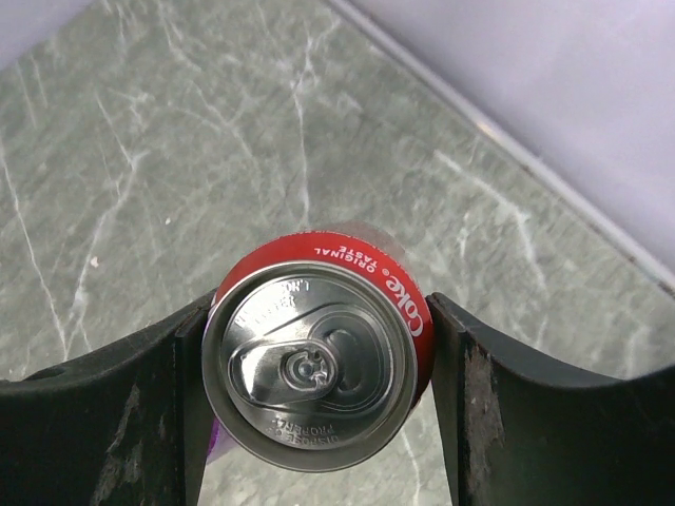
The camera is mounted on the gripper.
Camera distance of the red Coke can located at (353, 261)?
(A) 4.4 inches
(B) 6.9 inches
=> A
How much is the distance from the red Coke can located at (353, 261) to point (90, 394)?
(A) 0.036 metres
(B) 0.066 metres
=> B
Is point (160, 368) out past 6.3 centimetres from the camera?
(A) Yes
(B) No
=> A
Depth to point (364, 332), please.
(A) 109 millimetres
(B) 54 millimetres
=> A
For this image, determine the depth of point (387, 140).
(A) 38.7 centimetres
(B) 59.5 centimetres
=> A
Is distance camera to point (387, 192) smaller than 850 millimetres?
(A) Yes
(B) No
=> A
